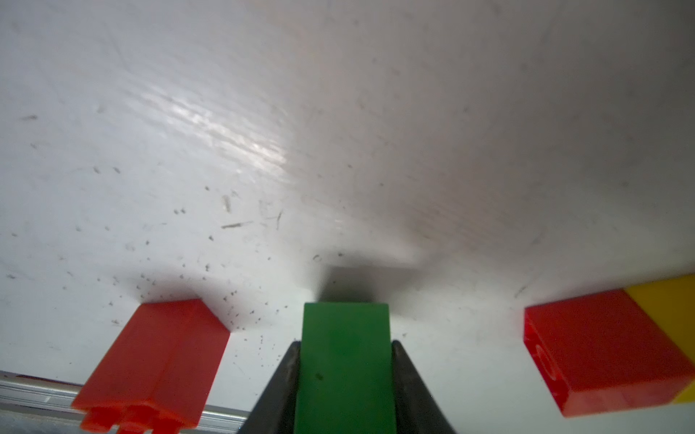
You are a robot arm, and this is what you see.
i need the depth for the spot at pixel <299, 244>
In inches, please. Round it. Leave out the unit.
4
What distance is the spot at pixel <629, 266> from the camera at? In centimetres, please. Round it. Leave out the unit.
10
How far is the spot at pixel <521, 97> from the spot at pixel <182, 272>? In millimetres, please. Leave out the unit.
130
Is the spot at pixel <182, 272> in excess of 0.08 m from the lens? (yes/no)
yes
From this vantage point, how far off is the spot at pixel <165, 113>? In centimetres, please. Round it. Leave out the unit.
6
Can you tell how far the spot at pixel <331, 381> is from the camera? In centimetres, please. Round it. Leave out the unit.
8
